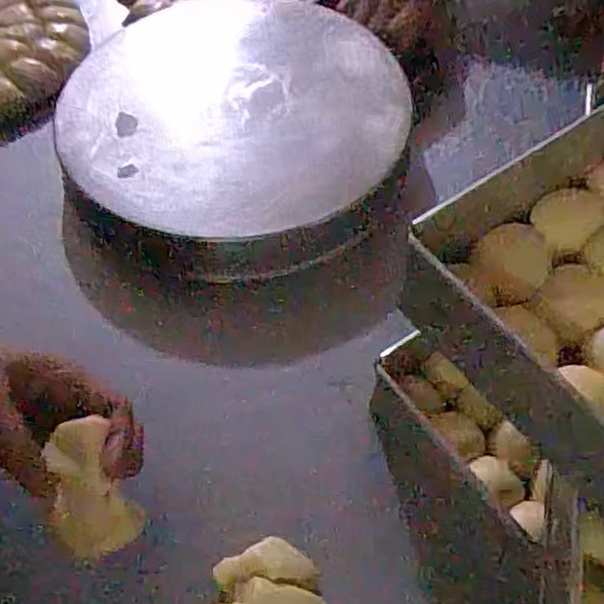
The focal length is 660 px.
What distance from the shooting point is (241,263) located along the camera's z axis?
0.505m

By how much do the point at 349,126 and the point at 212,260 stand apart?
0.162 m

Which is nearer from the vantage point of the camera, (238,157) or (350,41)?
(238,157)

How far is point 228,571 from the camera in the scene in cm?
38.2

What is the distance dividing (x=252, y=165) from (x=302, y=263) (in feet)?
0.304

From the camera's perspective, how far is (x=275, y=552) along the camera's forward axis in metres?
0.384

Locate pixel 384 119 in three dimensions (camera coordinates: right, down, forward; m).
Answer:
(0.069, -0.154, 0.576)

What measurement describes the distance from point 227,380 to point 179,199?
0.149 m

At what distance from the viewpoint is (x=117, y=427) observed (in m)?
0.334

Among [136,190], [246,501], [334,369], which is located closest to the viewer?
[246,501]

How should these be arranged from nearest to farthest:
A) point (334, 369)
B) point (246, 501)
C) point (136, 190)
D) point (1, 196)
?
point (246, 501)
point (334, 369)
point (136, 190)
point (1, 196)

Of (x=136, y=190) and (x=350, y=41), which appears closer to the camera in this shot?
(x=136, y=190)

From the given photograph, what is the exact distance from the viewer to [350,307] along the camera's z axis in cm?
49.7

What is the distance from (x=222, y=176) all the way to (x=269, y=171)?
1.51 inches

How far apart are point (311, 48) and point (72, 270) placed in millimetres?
298

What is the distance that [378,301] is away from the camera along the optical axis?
49.9 cm

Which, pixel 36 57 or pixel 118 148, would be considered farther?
pixel 36 57

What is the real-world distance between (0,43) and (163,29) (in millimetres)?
170

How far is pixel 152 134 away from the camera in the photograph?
56.2cm

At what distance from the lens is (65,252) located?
0.546 meters

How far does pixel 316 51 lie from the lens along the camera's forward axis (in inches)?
24.23

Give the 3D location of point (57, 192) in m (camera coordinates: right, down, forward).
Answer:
(-0.223, -0.100, 0.590)

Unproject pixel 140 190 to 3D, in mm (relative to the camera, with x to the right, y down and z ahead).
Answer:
(-130, -90, 525)
